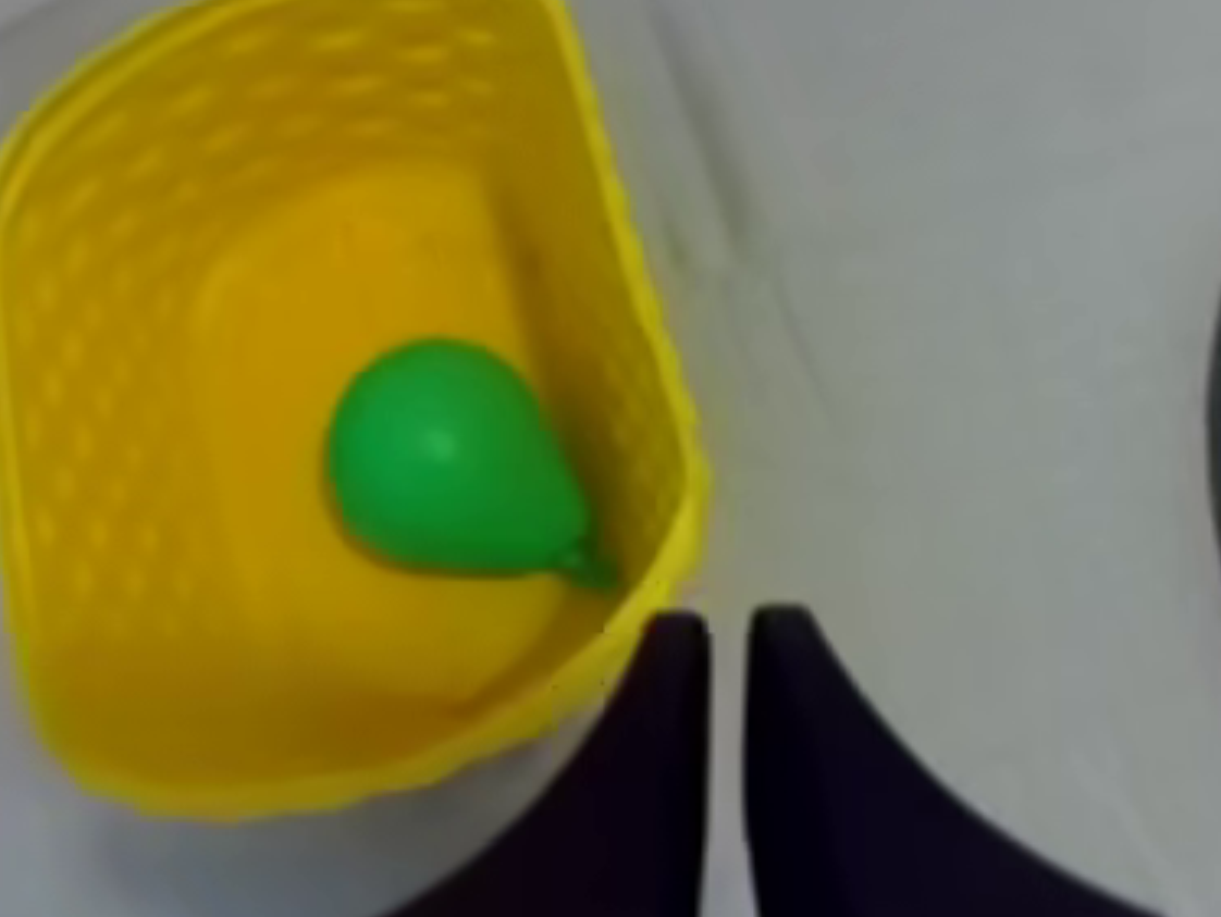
[request] Could you tell me whether the bright green toy pear would fit into a gap 0.03 metres wide? (yes/no)
[reply] no
[request] Estimate depth: the yellow basket. A rough figure will do.
[reply] 0.42 metres
